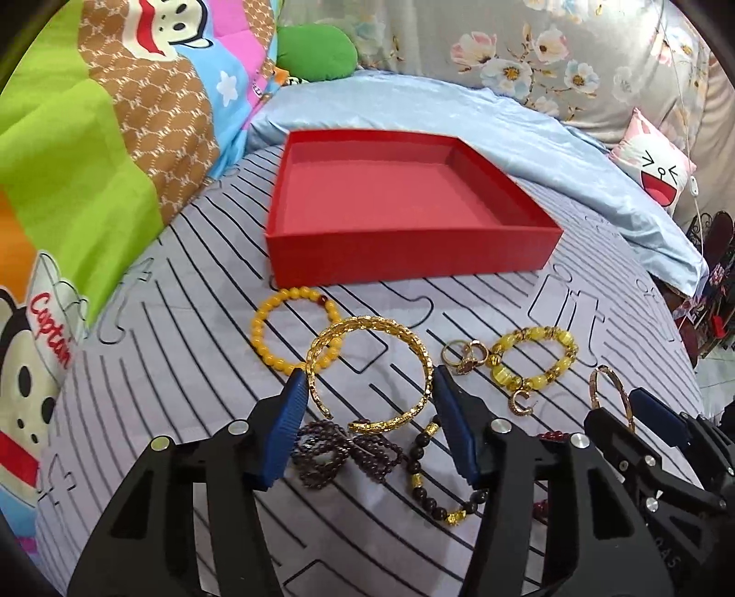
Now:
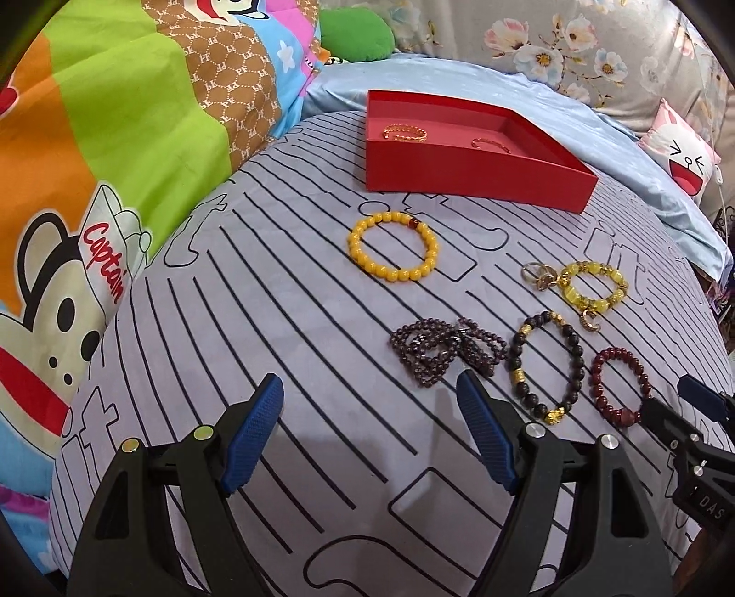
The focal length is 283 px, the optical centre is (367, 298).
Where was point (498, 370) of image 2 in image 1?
[394, 474]
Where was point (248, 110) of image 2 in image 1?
[178, 158]
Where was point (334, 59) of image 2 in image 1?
[293, 79]
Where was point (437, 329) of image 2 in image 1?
[327, 434]
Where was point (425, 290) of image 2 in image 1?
[323, 384]
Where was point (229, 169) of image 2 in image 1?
[161, 223]
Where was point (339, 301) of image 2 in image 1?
[238, 397]
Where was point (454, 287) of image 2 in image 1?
[356, 379]
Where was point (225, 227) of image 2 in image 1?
[146, 302]
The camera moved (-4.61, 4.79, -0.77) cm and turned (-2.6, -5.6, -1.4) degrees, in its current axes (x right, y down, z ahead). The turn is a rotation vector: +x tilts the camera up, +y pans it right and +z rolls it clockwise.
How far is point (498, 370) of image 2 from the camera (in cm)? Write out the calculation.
Same point in image 1: (394, 474)
Lens distortion: too large to triangulate
Depth ≈ 13.9 cm
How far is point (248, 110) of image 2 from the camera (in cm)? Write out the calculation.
Same point in image 1: (178, 158)
Lens distortion: too large to triangulate
Depth ≈ 26.3 cm
